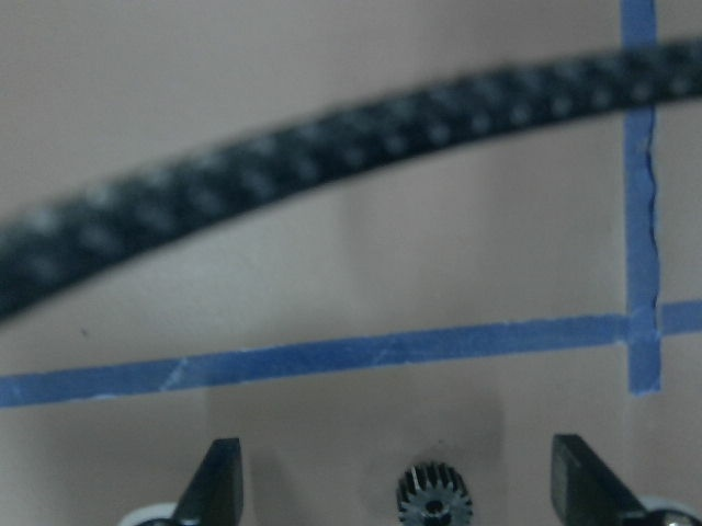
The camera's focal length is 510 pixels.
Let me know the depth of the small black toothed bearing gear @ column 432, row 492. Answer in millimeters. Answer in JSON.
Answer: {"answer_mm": 150}
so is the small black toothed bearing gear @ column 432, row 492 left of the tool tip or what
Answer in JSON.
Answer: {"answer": false}
